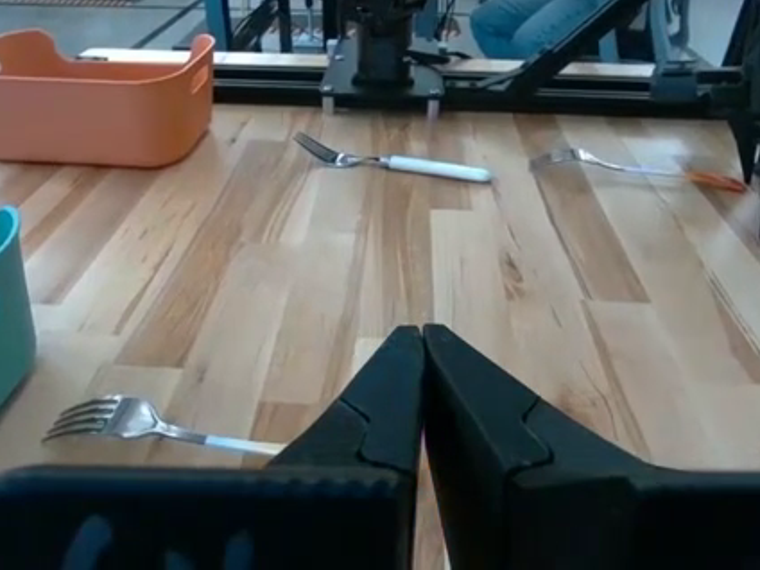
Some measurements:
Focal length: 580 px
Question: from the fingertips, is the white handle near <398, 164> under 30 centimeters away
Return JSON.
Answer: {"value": false}

